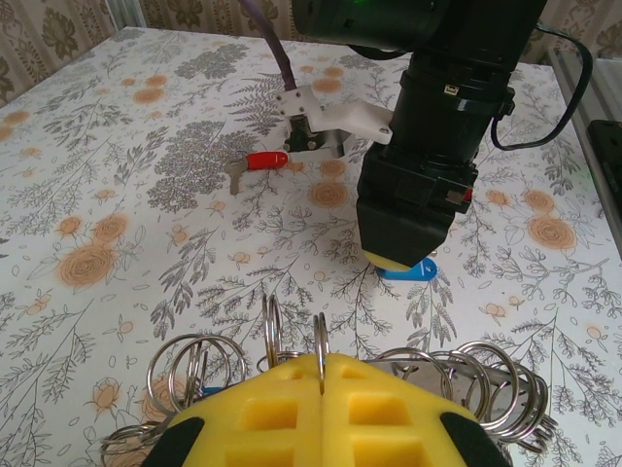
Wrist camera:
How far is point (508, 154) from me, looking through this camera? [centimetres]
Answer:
40.7
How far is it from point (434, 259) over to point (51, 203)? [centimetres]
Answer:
36.2
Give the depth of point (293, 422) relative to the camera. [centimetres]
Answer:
7.0
